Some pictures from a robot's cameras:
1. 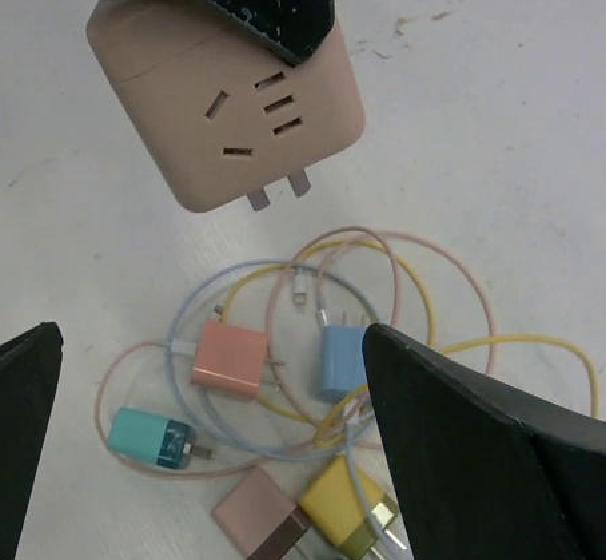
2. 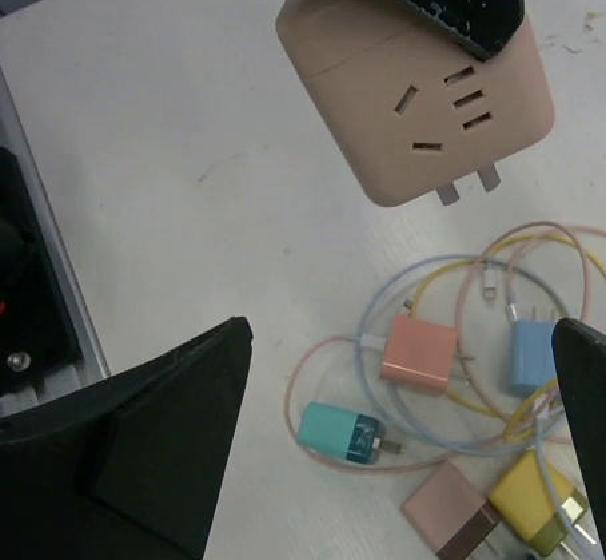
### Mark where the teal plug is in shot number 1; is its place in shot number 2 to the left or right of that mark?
right

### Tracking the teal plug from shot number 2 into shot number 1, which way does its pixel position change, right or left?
left

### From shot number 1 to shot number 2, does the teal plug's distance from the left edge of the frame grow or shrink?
grow

